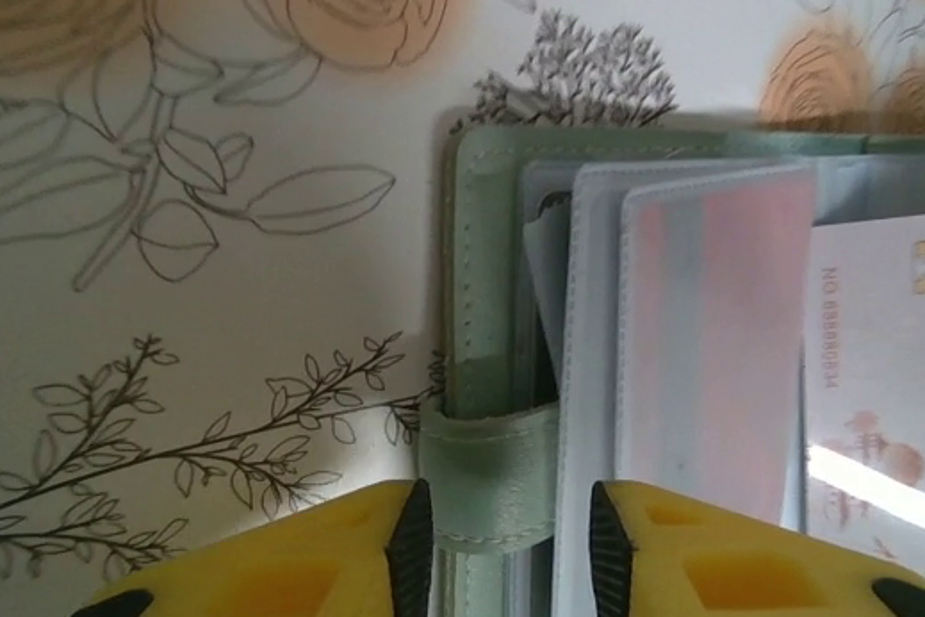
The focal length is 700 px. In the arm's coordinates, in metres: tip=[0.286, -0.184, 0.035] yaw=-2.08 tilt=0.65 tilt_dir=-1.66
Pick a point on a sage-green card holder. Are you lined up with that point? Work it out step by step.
Sage-green card holder: pixel (489, 439)
Going straight down, the gripper lands at: (475, 483)
Offset right in the image ≈ 0.003 m
Offset up in the image ≈ 0.007 m
Image right, in the arm's axes = (cos(yaw), sin(yaw)) = (cos(-2.08), sin(-2.08)) = (-0.487, -0.873)
Image up, in the arm's axes = (-sin(yaw), cos(yaw)) = (0.873, -0.487)
Move = offset right · image right + offset up · image up = 0.003 · (-0.487, -0.873) + 0.007 · (0.873, -0.487) = (0.005, -0.006) m
Goal = tip + move = (0.286, -0.184) + (0.005, -0.006) = (0.291, -0.190) m
Length of the move = √(0.005² + (-0.006)²) = 0.008 m
Lined up (within 0.02 m)? 0.008 < 0.02, so yes
